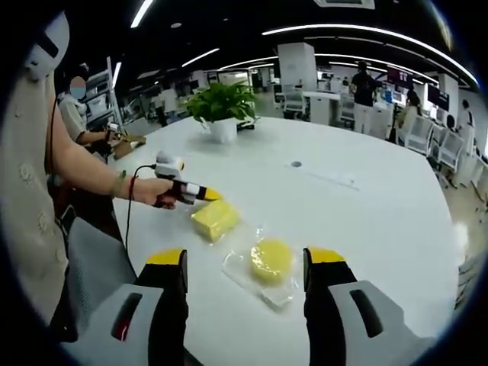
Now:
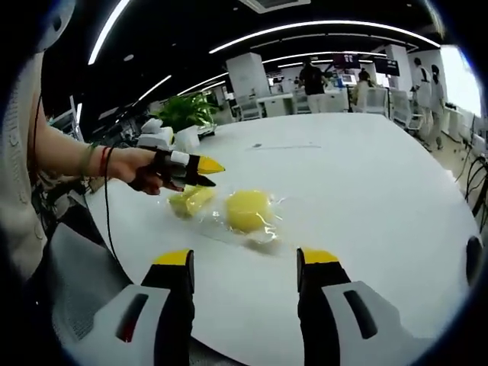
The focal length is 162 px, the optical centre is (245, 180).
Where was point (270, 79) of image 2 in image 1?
[319, 73]
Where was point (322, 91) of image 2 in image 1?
[370, 105]
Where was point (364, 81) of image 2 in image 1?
[413, 106]
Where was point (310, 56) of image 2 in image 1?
[364, 60]
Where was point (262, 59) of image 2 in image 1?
[315, 51]
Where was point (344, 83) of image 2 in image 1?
[393, 100]
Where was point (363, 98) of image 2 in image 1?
[409, 125]
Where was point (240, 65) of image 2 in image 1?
[291, 53]
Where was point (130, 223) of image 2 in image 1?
[148, 222]
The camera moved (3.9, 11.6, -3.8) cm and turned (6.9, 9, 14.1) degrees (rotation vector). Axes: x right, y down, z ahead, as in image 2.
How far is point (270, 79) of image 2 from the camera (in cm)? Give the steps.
In image 1: (319, 73)
Lens distortion: too large to triangulate
Depth by eye: about 507.7 cm
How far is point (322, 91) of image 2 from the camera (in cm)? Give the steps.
In image 1: (370, 105)
Lens distortion: too large to triangulate
Depth by eye: about 226.1 cm
